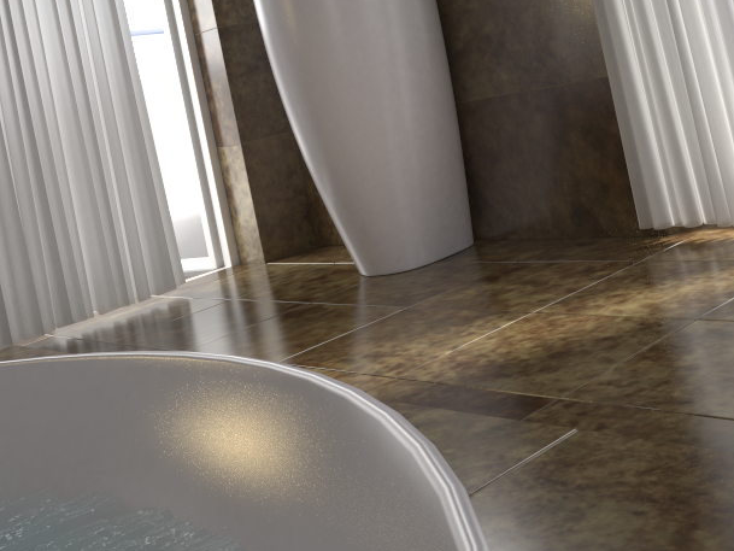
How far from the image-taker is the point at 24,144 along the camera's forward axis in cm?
268

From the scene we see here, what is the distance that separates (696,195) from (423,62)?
68cm

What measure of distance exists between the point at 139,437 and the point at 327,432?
35 centimetres

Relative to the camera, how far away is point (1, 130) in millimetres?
2603

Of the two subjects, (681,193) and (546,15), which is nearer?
(681,193)

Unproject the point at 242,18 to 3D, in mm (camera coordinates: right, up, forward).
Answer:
(-380, 763, 3112)

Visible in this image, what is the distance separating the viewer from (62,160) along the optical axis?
2.72m

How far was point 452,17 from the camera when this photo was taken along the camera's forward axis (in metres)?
2.60

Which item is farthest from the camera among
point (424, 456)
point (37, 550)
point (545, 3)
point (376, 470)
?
point (545, 3)

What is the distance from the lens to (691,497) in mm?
822

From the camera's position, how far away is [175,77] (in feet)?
10.5

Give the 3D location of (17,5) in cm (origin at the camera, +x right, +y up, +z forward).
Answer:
(-91, 68, 262)

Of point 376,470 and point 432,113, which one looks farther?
point 432,113

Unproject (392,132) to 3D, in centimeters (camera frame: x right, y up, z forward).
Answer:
(6, 33, 244)

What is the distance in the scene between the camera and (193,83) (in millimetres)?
3180

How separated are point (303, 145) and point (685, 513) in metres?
1.84

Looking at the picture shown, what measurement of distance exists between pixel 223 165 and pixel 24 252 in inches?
29.7

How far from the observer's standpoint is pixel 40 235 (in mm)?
2722

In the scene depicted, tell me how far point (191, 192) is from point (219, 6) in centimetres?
61

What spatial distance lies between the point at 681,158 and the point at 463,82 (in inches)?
26.1

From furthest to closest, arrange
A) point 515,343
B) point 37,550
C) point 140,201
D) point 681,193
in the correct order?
point 140,201
point 681,193
point 515,343
point 37,550

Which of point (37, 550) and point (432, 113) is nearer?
point (37, 550)

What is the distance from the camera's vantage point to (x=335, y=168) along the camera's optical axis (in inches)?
98.1
